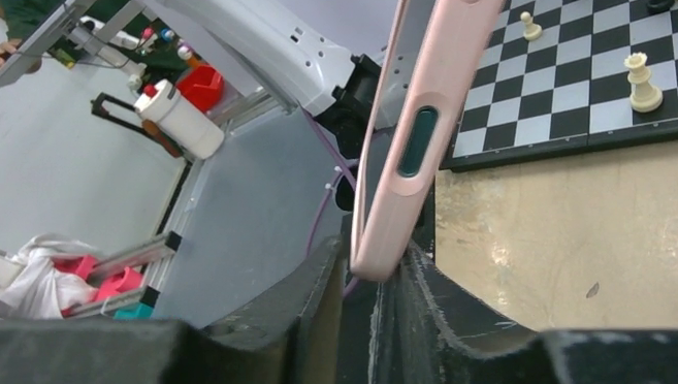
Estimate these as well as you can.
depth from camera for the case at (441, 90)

9.1 centimetres

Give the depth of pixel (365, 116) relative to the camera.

45.7 centimetres

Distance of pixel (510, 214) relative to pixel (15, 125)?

281.4 centimetres

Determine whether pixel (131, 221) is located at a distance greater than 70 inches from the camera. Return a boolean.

true

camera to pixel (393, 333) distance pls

43.0 centimetres

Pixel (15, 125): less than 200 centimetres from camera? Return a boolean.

false

